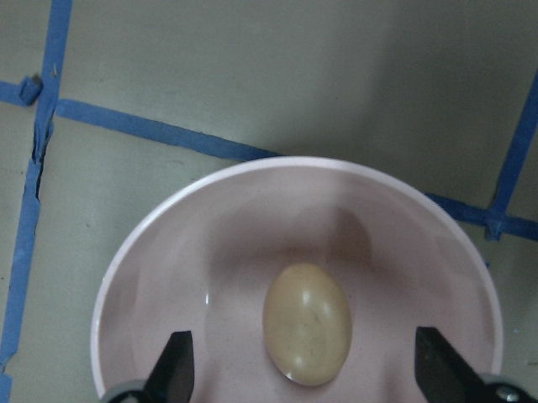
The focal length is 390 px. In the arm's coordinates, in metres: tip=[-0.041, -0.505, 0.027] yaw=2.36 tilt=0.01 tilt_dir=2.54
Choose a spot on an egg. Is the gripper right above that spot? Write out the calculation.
Egg: at (307, 324)
Where the gripper would land: (298, 327)
Offset right in the image ≈ 0.004 m
Offset up in the image ≈ 0.001 m
Image right, in the arm's axes = (cos(yaw), sin(yaw)) = (cos(2.36), sin(2.36)) = (-0.710, 0.704)
Image up, in the arm's axes = (-sin(yaw), cos(yaw)) = (-0.704, -0.710)
Move = offset right × image right + offset up × image up = 0.004 × (-0.710, 0.704) + 0.001 × (-0.704, -0.710) = (-0.004, 0.002) m
Target = tip + move = (-0.041, -0.505) + (-0.004, 0.002) = (-0.045, -0.503) m
Distance to move = √((-0.004)² + 0.002²) = 0.004 m
Lined up (within 0.02 m)? 0.004 < 0.02, so yes
